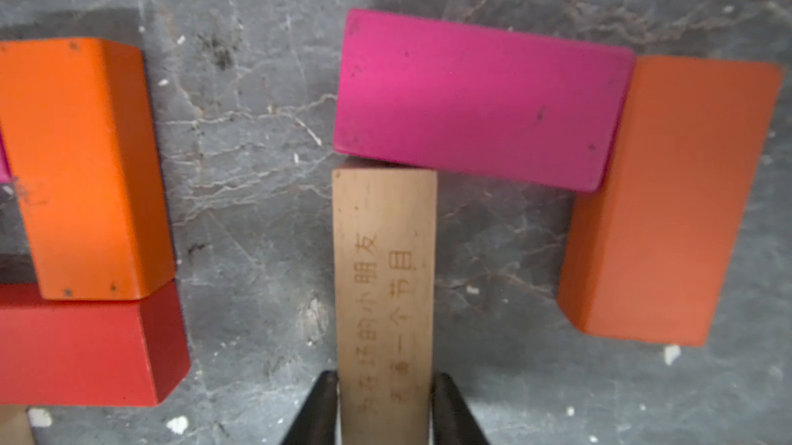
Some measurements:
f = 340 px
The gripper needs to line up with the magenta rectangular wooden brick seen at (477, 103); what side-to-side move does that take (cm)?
Right: 1.9 centimeters.
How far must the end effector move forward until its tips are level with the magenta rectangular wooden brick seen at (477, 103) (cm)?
1.2 centimeters.
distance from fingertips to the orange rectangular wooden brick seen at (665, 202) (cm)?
8.2 centimeters.
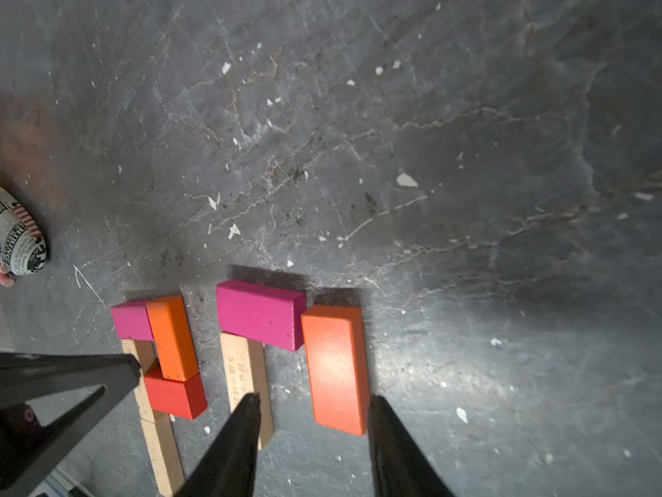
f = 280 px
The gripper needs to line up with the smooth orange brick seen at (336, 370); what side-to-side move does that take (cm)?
Right: 0.9 centimeters.
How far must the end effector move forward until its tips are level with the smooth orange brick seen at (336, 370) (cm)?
4.3 centimeters.
